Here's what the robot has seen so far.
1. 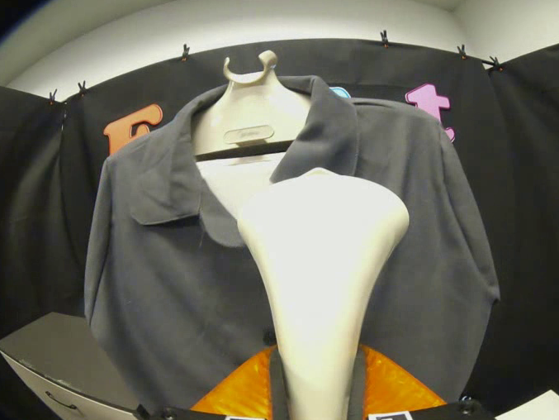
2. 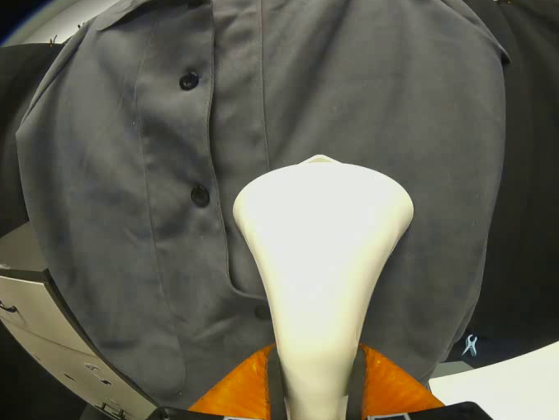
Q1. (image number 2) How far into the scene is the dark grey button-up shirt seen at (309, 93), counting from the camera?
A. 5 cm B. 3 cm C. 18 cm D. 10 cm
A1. C.

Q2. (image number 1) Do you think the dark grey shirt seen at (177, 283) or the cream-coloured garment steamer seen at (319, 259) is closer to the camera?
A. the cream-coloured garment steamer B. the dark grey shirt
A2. A.

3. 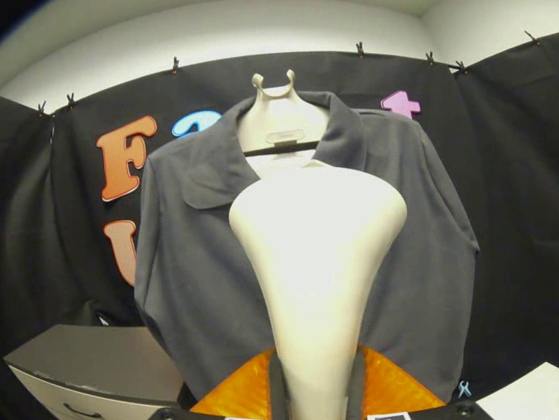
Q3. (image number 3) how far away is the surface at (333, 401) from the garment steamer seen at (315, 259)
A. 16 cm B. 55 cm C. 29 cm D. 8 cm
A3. D.

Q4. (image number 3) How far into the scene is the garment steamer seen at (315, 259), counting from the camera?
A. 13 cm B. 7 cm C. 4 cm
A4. A.

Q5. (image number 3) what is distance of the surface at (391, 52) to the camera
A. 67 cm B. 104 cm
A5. B.

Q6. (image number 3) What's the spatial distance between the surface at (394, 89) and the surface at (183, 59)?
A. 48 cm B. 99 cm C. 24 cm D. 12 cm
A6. B.

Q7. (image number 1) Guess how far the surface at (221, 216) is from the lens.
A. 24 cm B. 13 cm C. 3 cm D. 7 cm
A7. A.

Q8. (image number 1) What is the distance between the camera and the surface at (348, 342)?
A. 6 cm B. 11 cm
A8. B.

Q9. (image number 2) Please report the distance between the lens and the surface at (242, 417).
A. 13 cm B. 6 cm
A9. B.

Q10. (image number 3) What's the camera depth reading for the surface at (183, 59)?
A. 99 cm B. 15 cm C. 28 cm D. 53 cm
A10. A.

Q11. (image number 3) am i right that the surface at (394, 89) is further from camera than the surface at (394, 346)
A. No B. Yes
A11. B.

